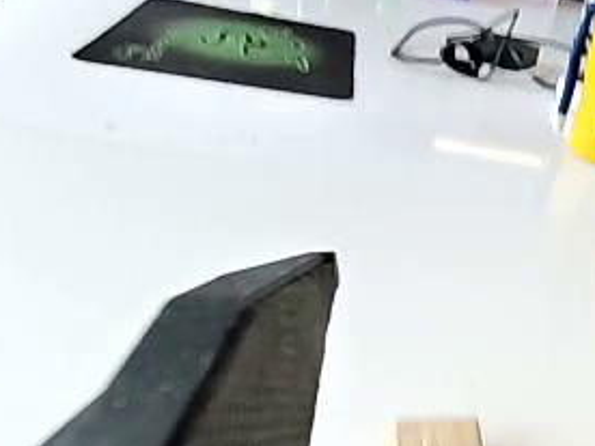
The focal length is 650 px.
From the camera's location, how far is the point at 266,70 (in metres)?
0.66

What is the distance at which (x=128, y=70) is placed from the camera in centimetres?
61.3

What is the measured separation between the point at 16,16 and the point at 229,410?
71.0 cm

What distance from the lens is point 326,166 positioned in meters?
0.48

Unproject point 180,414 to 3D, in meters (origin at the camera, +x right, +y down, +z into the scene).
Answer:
(-0.010, 0.017, 0.062)

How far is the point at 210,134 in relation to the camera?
0.51m

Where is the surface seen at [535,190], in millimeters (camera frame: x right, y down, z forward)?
(183, -25, 482)

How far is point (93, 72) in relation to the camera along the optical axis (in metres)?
0.60

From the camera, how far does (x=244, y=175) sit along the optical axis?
460 millimetres

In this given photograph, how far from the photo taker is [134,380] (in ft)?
0.22

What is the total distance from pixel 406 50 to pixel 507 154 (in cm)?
29.9

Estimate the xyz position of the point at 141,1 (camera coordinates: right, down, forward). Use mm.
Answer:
(-168, -252, 813)

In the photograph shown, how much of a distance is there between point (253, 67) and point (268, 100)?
84mm

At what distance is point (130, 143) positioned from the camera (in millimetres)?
487

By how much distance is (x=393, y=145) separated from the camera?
0.53 metres
